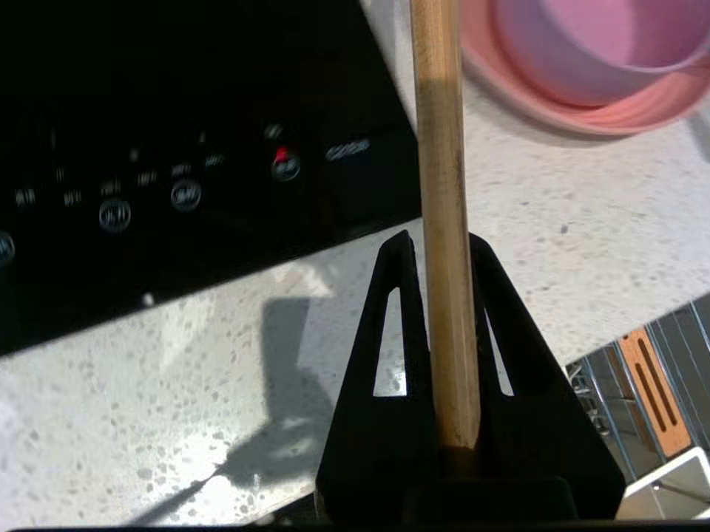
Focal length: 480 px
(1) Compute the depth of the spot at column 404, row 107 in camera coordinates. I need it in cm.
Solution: Roughly 23.7 centimetres.
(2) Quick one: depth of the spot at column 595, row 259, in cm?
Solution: Roughly 23.3 centimetres.
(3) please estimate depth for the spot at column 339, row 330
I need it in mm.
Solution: I'd estimate 217 millimetres.
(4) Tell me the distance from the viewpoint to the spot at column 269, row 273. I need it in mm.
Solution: Its depth is about 218 millimetres.
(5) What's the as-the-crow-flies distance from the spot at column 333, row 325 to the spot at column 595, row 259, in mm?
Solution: The distance is about 135 millimetres.
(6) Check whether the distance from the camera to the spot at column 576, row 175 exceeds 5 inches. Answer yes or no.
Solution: Yes.
